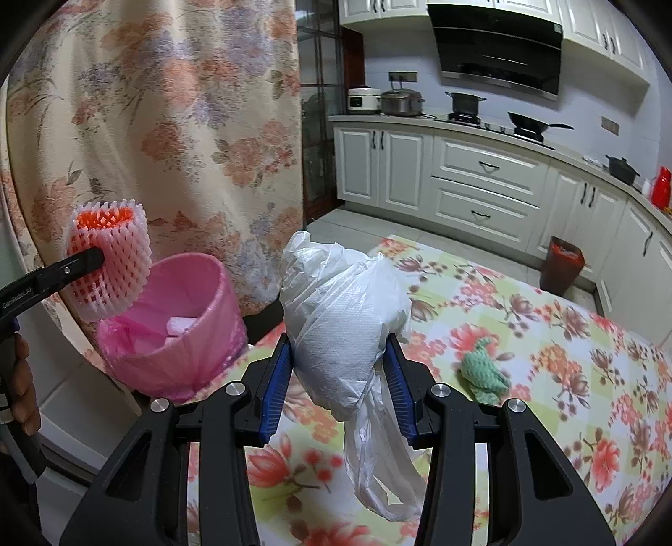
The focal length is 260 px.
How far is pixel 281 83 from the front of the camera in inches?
18.54

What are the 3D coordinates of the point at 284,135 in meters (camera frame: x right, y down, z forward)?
(-0.130, -0.343, 0.549)

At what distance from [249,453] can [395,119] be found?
178.0 centimetres

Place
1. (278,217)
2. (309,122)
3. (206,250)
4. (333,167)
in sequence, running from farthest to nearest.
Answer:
1. (333,167)
2. (309,122)
3. (278,217)
4. (206,250)

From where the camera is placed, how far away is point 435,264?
1.532 feet

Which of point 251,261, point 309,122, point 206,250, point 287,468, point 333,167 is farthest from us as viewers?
point 333,167

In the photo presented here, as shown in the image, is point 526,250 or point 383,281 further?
point 526,250

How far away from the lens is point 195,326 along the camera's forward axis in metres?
0.272

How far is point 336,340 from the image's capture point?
9.9 centimetres

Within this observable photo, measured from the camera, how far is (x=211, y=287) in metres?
0.433

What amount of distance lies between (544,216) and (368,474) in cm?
169.8

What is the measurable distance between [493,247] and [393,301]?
1.742 meters

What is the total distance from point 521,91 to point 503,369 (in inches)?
80.53

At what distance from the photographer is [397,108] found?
1483mm

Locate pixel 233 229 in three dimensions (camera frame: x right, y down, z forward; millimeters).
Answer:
(-218, -100, 505)

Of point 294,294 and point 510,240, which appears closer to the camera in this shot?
point 294,294

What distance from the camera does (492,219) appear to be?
140.9 centimetres

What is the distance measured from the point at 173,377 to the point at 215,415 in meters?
0.285

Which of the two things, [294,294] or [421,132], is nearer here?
[294,294]

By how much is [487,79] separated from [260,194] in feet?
6.223

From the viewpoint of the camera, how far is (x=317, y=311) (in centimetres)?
10.2

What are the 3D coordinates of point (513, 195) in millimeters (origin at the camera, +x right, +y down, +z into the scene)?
(1059, -494, 1239)

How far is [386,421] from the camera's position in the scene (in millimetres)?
102
